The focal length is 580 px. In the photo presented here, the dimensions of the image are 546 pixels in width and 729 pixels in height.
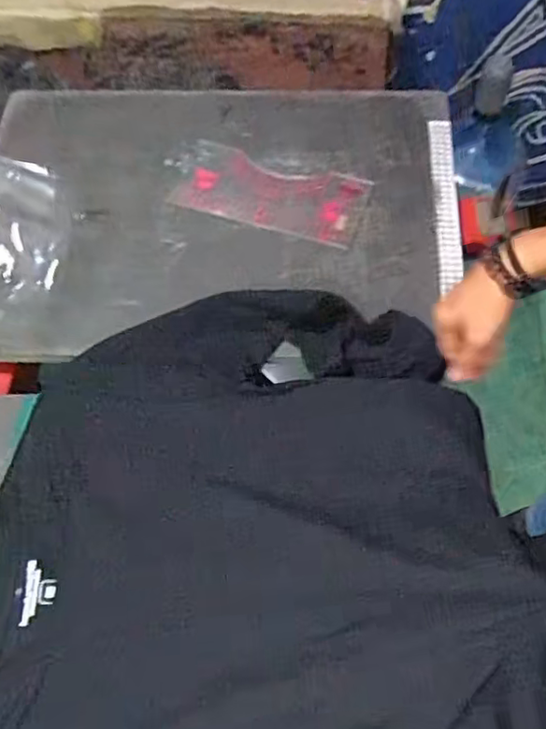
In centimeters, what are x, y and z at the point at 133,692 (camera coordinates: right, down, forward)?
(-12.6, 30.4, 52.2)

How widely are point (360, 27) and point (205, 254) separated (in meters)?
0.832

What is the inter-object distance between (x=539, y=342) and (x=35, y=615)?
1.440 metres

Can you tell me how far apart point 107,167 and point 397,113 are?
0.409 metres

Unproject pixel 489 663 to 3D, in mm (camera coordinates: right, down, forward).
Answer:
(194, 268, 476)

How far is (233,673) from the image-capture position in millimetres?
511

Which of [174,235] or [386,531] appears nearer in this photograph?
[386,531]

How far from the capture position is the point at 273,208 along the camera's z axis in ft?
2.634

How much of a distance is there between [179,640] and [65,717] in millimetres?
117

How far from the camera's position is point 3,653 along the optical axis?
1.830 feet

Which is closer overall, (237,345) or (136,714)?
(136,714)

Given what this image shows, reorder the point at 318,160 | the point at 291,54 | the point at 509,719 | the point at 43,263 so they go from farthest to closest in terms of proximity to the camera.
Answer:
the point at 291,54, the point at 318,160, the point at 43,263, the point at 509,719

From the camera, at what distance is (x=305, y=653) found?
509 mm

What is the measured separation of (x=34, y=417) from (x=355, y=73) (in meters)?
1.130

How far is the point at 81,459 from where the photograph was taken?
2.122 ft

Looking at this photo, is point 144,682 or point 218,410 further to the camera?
point 218,410

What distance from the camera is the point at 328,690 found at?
493mm

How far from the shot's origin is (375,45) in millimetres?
1361

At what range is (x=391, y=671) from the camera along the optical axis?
0.493m

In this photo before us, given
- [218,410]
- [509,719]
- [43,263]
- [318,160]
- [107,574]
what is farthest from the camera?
[318,160]

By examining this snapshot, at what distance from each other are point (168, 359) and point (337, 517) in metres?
0.264

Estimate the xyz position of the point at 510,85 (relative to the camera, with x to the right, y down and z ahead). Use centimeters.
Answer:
(57.4, -65.3, 139.8)

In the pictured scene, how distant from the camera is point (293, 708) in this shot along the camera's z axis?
1.602 feet
